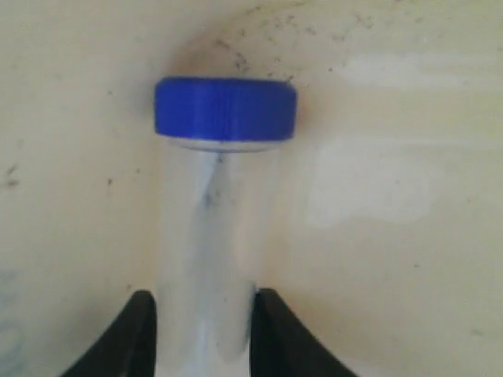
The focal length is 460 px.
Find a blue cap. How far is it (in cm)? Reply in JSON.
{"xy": [225, 108], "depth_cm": 9.5}
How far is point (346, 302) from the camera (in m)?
0.120
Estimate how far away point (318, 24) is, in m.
0.107
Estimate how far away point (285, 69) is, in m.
0.112
